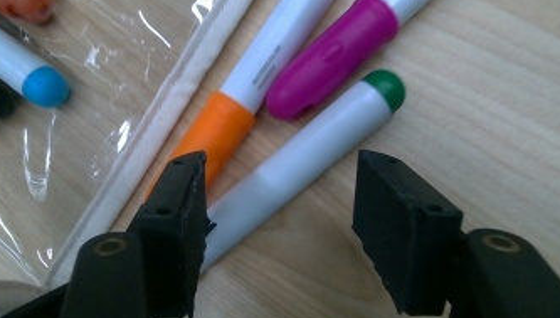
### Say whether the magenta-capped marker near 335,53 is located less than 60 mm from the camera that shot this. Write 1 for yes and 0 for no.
0

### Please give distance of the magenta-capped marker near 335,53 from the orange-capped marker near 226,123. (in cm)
The estimated distance from the orange-capped marker near 226,123 to the magenta-capped marker near 335,53 is 4.0 cm.

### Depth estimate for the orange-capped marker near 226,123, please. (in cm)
The camera is separated from the orange-capped marker near 226,123 by 11.4 cm.

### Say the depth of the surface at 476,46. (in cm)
The surface at 476,46 lies at roughly 12.5 cm from the camera.

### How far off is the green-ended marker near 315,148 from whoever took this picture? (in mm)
Relative to the camera, the green-ended marker near 315,148 sits at a depth of 111 mm.

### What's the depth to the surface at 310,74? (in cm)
The camera sees the surface at 310,74 at a depth of 11.4 cm.

